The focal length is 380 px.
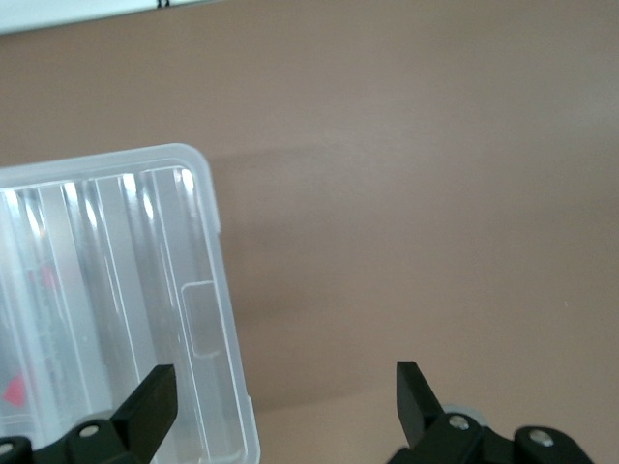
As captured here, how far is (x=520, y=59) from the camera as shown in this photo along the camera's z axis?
581 mm

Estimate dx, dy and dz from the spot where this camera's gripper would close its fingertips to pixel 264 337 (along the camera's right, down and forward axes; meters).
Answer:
(-0.066, 0.110, 0.445)

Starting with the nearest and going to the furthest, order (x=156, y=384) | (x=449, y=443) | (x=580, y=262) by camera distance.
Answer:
1. (x=449, y=443)
2. (x=156, y=384)
3. (x=580, y=262)

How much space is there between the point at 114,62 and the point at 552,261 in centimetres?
76.1

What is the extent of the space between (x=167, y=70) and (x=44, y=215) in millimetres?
271

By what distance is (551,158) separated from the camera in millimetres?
601

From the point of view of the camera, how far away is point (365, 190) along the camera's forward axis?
0.591m

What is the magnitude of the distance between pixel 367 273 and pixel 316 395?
0.733ft

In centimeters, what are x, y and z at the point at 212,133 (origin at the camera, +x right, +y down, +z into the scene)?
(-15.2, -15.2, 56.9)

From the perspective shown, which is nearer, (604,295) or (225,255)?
(225,255)

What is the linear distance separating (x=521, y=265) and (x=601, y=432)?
344 mm

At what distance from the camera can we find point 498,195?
1.979 feet

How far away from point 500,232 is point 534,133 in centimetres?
16.6

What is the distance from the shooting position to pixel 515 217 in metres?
0.609

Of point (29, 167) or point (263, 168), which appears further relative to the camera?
point (263, 168)

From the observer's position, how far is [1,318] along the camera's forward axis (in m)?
0.410

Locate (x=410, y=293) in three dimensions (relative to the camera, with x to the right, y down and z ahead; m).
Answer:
(0.161, 0.098, 0.613)

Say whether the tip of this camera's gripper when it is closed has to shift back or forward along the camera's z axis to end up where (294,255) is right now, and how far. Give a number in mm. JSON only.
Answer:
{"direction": "forward", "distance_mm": 432}

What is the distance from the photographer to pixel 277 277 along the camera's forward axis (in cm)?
59.9

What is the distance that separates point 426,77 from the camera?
1.893ft

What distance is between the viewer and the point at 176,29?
0.550 m

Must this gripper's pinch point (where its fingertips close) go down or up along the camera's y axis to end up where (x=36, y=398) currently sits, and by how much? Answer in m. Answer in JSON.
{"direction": "down", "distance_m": 0.129}

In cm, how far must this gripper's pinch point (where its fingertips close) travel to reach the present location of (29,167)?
39.8

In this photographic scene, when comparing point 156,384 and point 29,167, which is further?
point 29,167

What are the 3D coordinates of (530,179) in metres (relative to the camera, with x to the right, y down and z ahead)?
(0.355, -0.088, 0.603)

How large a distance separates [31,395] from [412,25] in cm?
70.6

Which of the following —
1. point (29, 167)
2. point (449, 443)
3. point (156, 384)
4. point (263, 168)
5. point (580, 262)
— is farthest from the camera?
point (580, 262)
